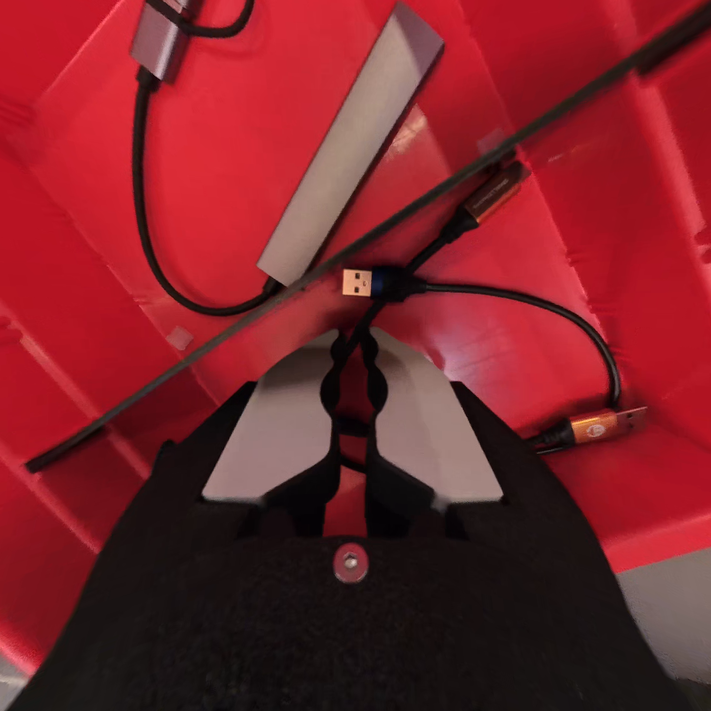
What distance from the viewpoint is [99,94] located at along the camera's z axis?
4.95 inches

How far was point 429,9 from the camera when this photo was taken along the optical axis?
10.6cm

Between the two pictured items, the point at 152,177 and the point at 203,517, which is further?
the point at 152,177

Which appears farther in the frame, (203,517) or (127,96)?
(127,96)

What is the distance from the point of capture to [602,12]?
69 millimetres

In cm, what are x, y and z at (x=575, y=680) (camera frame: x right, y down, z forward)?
(2.8, 4.1, 3.8)

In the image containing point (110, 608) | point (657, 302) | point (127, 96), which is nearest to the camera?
point (110, 608)

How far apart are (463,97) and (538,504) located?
0.138 meters

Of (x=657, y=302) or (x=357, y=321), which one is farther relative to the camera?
(x=357, y=321)

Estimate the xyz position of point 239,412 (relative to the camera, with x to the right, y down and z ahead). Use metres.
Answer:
(-0.032, 0.016, 0.083)

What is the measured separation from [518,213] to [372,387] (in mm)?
95

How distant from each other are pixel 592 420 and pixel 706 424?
35 millimetres

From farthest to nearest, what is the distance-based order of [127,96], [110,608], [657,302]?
1. [127,96]
2. [657,302]
3. [110,608]

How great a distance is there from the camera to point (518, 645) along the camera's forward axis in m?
0.041

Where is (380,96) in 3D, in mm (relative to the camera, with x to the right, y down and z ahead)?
(9, -94, 108)

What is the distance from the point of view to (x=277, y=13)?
0.112m

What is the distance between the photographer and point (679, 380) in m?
0.109

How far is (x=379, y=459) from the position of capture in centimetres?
7.0

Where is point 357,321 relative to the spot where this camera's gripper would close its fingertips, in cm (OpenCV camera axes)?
(0.3, -0.6, 0.0)

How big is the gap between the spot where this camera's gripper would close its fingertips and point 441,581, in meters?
0.107

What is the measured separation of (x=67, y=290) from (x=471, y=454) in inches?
6.52

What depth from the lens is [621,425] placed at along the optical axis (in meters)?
0.135

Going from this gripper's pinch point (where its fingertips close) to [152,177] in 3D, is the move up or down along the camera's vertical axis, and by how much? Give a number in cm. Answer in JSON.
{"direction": "up", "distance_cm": 7.0}

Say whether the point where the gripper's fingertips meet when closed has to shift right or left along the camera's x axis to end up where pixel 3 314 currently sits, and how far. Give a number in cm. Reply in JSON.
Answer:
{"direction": "left", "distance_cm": 12.1}

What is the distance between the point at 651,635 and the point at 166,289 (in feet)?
1.119

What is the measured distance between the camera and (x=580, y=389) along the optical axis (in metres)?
0.143

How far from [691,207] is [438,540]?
10.2cm
